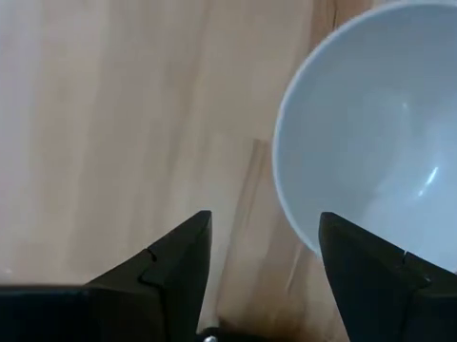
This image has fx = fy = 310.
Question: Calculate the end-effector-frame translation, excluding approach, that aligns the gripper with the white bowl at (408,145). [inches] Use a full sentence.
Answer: For a straight-on approach to the white bowl at (408,145), shift the end effector 4.1 inches to the right and 0.1 inches up.

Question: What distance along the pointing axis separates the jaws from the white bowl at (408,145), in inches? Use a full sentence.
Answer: The white bowl at (408,145) lies ahead of the gripper tips, along the gripper axis, by 4.3 inches.

